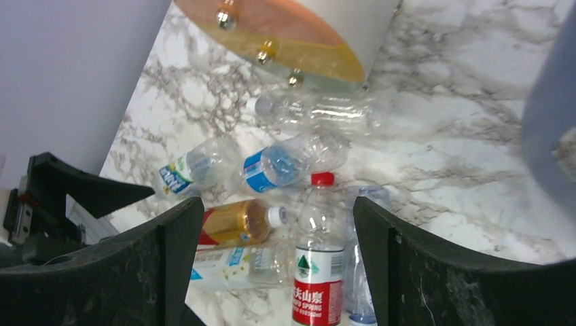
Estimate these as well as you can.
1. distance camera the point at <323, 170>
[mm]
It's roughly 387 mm from the lens.
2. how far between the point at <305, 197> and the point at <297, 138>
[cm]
Roughly 9.5 cm.
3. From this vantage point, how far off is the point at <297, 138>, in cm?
41.3 cm.
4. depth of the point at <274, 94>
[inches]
Roughly 19.8 in.
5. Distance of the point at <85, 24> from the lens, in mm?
It's about 607 mm away.
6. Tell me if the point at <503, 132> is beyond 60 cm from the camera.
no
